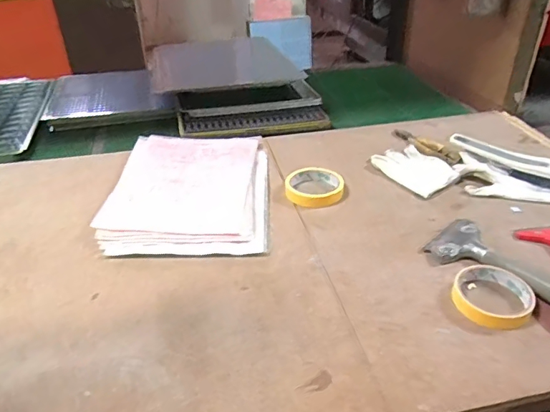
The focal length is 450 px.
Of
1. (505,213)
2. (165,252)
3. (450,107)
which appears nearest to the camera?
(165,252)

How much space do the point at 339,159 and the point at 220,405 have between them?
0.525 meters

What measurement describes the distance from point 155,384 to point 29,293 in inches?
8.89

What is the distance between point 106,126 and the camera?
1.060 meters

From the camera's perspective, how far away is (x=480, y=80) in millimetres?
1116

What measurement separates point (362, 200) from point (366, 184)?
0.050 m

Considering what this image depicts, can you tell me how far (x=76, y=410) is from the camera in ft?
1.424

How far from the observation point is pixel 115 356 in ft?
1.595

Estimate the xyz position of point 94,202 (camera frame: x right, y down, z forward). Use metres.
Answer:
(-0.282, -0.006, 0.708)

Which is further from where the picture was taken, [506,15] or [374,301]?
[506,15]

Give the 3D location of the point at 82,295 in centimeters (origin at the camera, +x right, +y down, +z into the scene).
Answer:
(-23.9, 11.1, 56.3)

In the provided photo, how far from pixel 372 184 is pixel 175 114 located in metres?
0.523

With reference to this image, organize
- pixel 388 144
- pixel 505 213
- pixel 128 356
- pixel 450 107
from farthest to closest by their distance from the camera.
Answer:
pixel 450 107, pixel 388 144, pixel 505 213, pixel 128 356

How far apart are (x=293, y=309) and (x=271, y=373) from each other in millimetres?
92

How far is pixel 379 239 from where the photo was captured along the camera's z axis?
65.1 centimetres

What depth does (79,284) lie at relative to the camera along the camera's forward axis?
0.577 metres

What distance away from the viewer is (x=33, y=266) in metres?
0.603

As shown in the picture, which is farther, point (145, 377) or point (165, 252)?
point (165, 252)

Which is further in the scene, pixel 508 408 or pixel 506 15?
pixel 506 15

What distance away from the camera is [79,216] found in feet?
2.236

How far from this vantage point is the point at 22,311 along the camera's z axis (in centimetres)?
53.9

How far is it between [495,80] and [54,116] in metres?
1.049

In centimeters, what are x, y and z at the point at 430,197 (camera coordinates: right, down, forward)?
(25.0, -1.4, 73.1)
